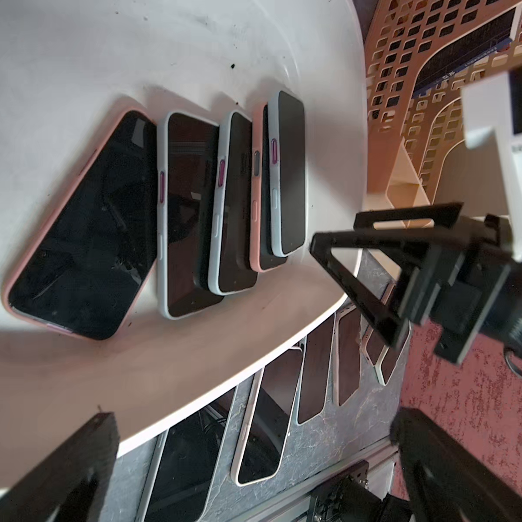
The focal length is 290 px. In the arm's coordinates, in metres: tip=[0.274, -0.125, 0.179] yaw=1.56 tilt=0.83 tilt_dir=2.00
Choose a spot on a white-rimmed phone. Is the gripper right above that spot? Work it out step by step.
White-rimmed phone: pixel (232, 276)
Where the gripper would land: (101, 311)
Offset right in the image ≈ 0.109 m
Offset up in the image ≈ 0.009 m
Image right, in the arm's axes = (cos(yaw), sin(yaw)) = (cos(1.56), sin(1.56)) = (0.011, 1.000)
Image up, in the arm's axes = (-sin(yaw), cos(yaw)) = (-1.000, 0.011)
Move = offset right × image right + offset up × image up = 0.109 × (0.011, 1.000) + 0.009 × (-1.000, 0.011) = (-0.008, 0.109) m
New position = tip + move = (0.274, -0.125) + (-0.008, 0.109) = (0.266, -0.016) m
Distance to move = √((-0.008)² + 0.109²) = 0.109 m
Lined up (within 0.02 m)? 0.109 ≥ 0.02, so no
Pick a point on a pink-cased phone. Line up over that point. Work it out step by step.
Pink-cased phone: pixel (137, 107)
Where the gripper would land: (101, 311)
Offset right in the image ≈ 0.035 m
Offset up in the image ≈ 0.133 m
Image right, in the arm's axes = (cos(yaw), sin(yaw)) = (cos(1.56), sin(1.56)) = (0.011, 1.000)
Image up, in the arm's axes = (-sin(yaw), cos(yaw)) = (-1.000, 0.011)
Move = offset right × image right + offset up × image up = 0.035 × (0.011, 1.000) + 0.133 × (-1.000, 0.011) = (-0.133, 0.036) m
New position = tip + move = (0.274, -0.125) + (-0.133, 0.036) = (0.141, -0.089) m
Distance to move = √((-0.133)² + 0.036²) = 0.138 m
Already lined up (within 0.02 m)? 0.138 ≥ 0.02, so no
